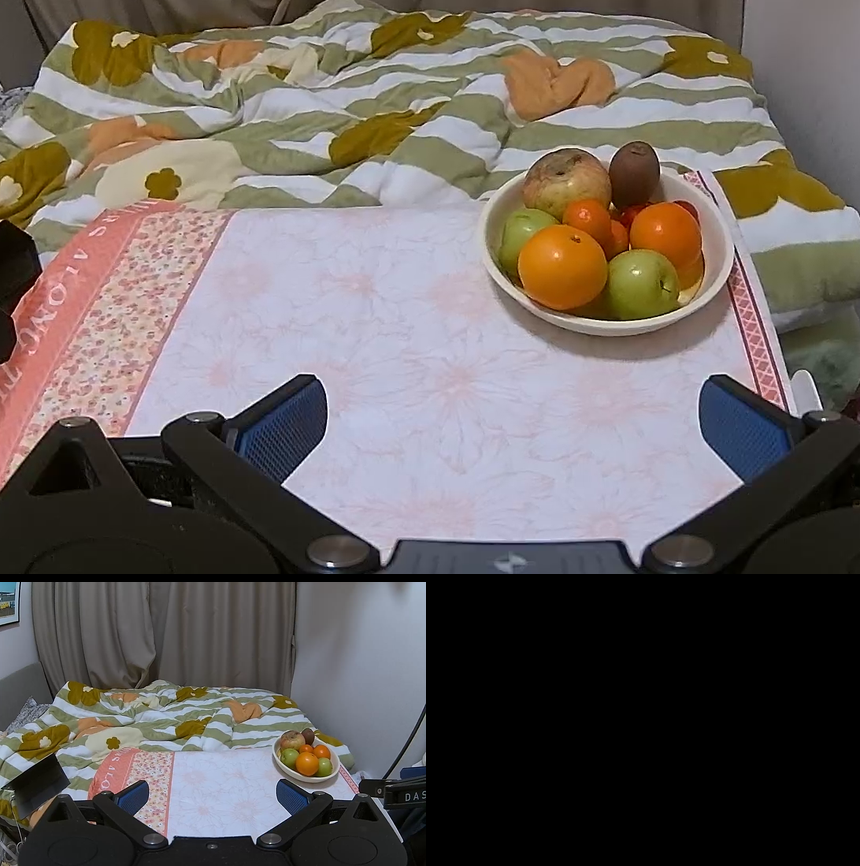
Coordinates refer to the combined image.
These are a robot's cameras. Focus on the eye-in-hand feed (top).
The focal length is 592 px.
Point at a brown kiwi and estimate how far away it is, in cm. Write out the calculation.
Position in the image: (634, 174)
Opposite edges: (609, 178), (660, 171)
Apparent size = sqrt((660 - 609)^2 + (178 - 171)^2) = 51 px
True size: about 4.3 cm
Depth = focal length * true size / apparent size = 592 * 4.3 / 51 = 49.9 cm
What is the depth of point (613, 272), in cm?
40.3
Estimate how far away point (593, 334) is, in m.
0.397
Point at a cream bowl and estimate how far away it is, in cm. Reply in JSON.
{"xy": [725, 262], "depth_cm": 42.5}
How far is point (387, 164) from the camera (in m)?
0.829
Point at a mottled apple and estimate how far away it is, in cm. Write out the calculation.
Position in the image: (568, 181)
Opposite edges: (521, 191), (608, 173)
Apparent size = sqrt((608 - 521)^2 + (191 - 173)^2) = 89 px
True size: about 7.1 cm
Depth = focal length * true size / apparent size = 592 * 7.1 / 89 = 47.2 cm
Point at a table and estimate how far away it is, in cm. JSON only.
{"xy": [422, 357], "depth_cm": 41.2}
